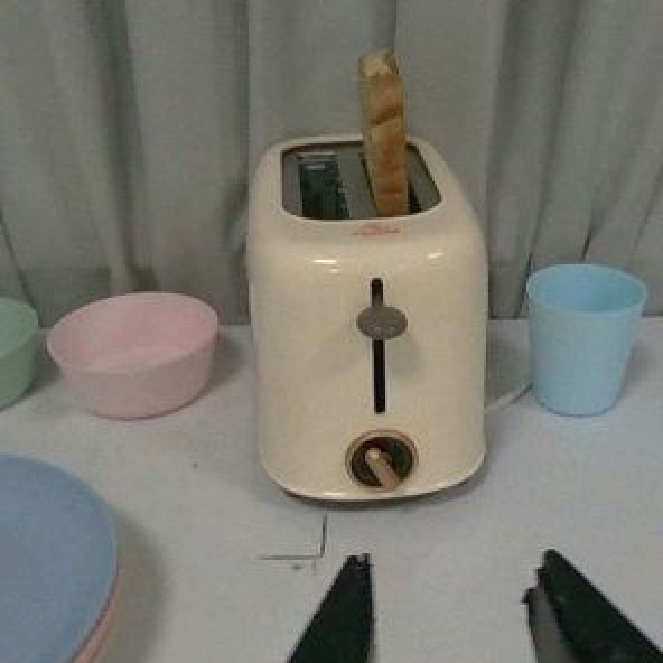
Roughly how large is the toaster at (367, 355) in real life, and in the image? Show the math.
Actual size ≈ 18.6 cm
Opposite edges: (367, 182), (367, 500)
Apparent size = 500 - 182 = 318 px
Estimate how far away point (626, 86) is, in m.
0.604
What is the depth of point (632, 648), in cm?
8.0
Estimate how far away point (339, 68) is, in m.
0.597
